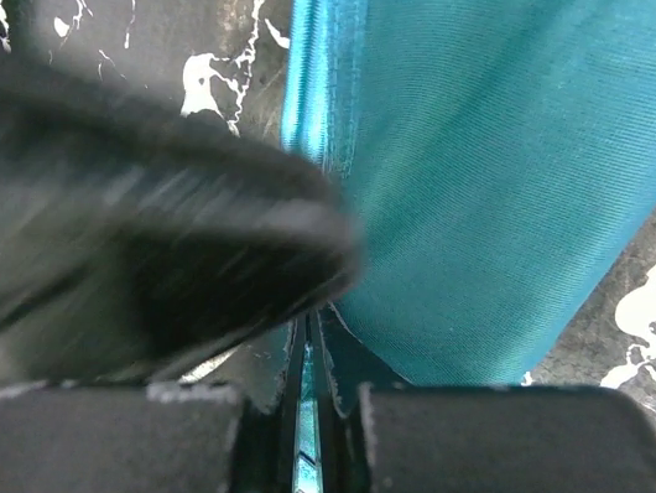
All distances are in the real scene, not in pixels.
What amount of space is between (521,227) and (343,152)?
0.045m

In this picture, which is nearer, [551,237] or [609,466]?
[609,466]

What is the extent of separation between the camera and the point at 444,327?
0.130 m

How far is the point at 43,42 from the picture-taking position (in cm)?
15.8

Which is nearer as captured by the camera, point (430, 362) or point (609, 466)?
point (609, 466)

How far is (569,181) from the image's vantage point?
4.15 inches

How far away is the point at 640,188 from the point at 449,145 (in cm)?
4.0

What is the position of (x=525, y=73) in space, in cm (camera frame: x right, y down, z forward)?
(4.1, -3.6, 10.0)

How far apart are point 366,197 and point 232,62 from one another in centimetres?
5.3

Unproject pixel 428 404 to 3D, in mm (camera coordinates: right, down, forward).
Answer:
(7, 12, 36)

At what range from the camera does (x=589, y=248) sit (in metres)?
0.110

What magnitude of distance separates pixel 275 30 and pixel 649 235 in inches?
3.93

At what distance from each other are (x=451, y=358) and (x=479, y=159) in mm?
55

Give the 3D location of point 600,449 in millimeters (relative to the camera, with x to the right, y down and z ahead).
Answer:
(18, 13, 32)

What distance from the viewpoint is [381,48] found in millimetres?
110

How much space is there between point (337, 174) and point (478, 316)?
5.1cm

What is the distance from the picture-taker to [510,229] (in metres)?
0.114

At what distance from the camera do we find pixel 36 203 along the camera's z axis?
0.043m

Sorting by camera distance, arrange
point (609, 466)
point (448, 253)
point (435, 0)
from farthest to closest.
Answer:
1. point (448, 253)
2. point (435, 0)
3. point (609, 466)

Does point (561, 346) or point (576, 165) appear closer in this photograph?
point (576, 165)

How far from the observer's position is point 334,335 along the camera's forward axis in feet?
0.347

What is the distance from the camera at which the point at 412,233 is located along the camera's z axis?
0.125 metres

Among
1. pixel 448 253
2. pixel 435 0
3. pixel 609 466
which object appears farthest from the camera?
pixel 448 253
